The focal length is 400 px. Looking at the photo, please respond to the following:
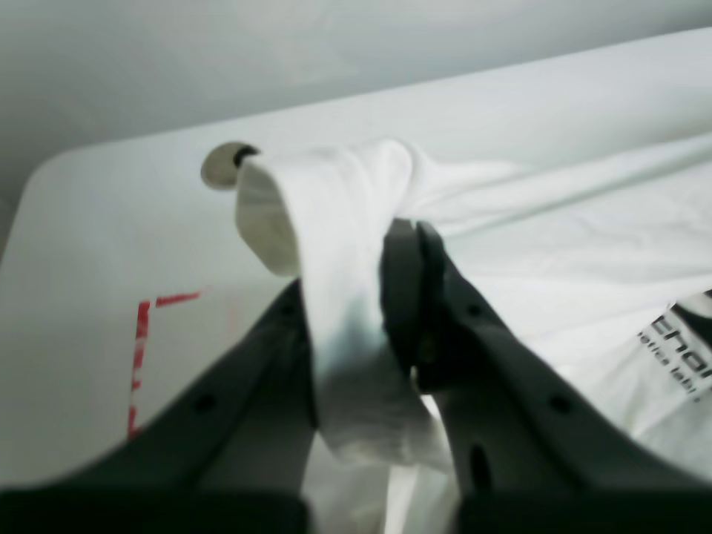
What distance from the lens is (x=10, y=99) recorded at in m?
0.497

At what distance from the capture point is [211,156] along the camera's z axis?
450 mm

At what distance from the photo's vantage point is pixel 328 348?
0.311 ft

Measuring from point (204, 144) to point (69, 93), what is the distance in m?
0.180

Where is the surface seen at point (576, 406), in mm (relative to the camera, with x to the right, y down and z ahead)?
(35, 22, 60)

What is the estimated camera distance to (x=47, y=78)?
0.478 meters

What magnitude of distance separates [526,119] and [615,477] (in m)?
0.424

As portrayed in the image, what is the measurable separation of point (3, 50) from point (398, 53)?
0.421 meters

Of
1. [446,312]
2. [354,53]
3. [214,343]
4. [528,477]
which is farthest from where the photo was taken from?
[354,53]

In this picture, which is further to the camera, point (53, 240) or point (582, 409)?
point (53, 240)

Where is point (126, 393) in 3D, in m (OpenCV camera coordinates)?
(-0.178, 0.099, 0.327)

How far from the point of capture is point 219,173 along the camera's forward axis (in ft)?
1.420

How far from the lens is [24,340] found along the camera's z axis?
0.364 m

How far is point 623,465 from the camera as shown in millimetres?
49

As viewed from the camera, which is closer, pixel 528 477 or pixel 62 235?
pixel 528 477

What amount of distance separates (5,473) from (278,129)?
0.379 m

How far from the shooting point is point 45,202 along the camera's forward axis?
0.446 metres

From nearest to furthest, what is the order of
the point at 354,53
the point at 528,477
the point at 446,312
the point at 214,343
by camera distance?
the point at 528,477
the point at 446,312
the point at 214,343
the point at 354,53

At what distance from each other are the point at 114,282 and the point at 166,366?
10.7 cm

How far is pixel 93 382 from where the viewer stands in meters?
0.335

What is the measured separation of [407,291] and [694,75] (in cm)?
50.0

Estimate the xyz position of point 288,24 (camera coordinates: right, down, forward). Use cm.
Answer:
(-7.1, -26.0, 43.9)

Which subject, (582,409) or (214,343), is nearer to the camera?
(582,409)
